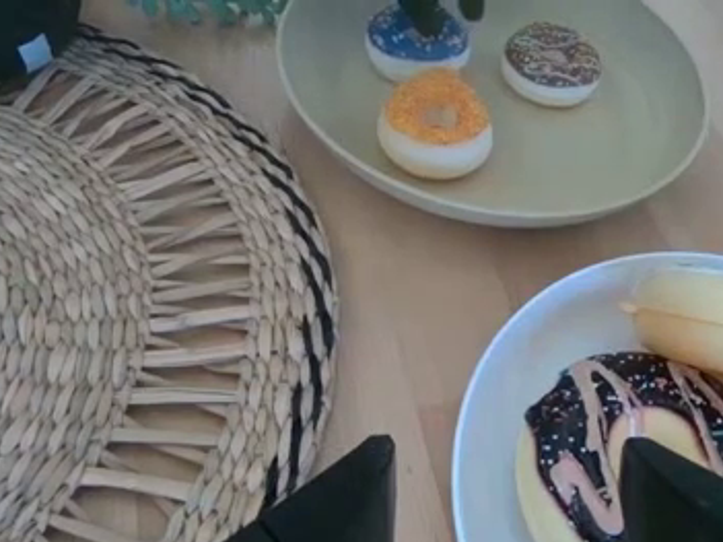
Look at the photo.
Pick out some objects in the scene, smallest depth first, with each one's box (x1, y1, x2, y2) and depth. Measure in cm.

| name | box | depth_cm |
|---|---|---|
| orange mini donut | [377, 68, 492, 179] | 27.6 |
| chocolate frosted donut | [503, 23, 601, 107] | 31.5 |
| green plate | [278, 0, 709, 227] | 31.7 |

